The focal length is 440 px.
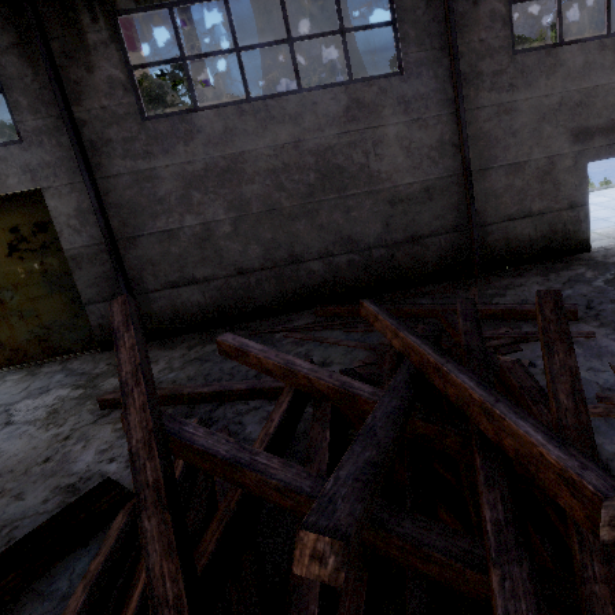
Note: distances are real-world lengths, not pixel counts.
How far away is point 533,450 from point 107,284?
388 inches

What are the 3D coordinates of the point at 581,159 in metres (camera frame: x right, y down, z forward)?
(6.37, -3.42, 9.24)

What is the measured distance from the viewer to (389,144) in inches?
363

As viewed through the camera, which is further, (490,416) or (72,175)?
(72,175)

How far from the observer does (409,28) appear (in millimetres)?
8379

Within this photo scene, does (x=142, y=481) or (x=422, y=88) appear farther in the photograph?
(x=422, y=88)

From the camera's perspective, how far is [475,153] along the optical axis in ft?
30.3

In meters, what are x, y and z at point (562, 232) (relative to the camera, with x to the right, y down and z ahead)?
(6.17, -1.81, 9.86)

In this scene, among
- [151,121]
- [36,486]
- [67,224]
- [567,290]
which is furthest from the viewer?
[67,224]

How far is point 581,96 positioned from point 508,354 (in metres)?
6.49

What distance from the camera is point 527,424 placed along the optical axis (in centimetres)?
287

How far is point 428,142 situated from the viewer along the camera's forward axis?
9.19 m

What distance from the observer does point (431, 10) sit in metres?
8.24

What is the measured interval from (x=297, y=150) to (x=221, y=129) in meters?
1.63

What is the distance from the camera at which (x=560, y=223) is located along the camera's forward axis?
9.78 m

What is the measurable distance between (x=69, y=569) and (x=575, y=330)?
7.49m

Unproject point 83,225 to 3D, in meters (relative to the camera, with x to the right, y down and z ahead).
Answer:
(-4.80, -1.83, 10.01)

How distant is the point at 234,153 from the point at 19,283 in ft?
18.8

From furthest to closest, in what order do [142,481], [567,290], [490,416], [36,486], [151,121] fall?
[151,121] > [567,290] > [36,486] > [142,481] > [490,416]

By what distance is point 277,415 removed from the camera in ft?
16.7

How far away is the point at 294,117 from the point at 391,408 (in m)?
7.38

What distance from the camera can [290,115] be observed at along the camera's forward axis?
9.08m

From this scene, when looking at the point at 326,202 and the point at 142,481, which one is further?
the point at 326,202
